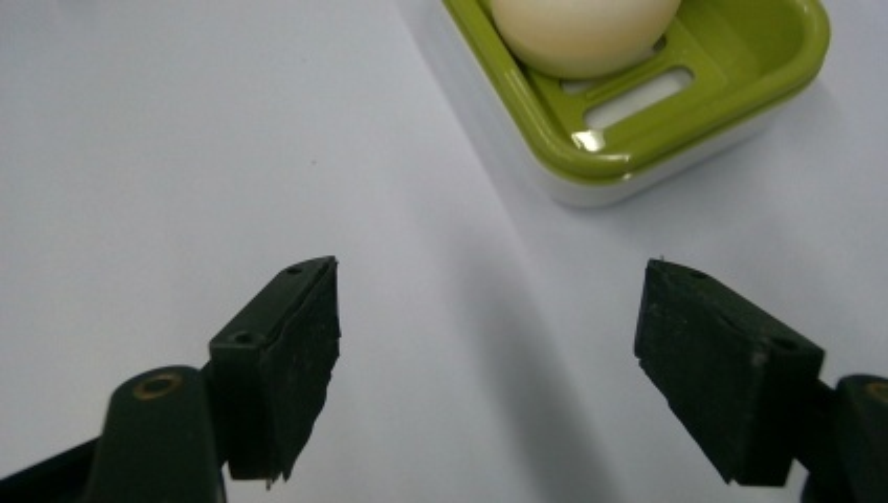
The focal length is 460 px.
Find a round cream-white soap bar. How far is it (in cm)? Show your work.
Location: (581, 38)
Edge pixels: (503, 39), (658, 39)
Size in the image = 658 - 503 = 155 px
Physical size ≈ 5.0 cm
Depth = focal length × physical size / size in the image = 460 × 5.0 / 155 = 14.8 cm
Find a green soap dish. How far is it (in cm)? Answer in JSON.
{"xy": [685, 118], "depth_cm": 12.8}
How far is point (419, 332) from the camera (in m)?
0.162
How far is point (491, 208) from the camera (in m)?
0.169
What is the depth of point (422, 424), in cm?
15.3
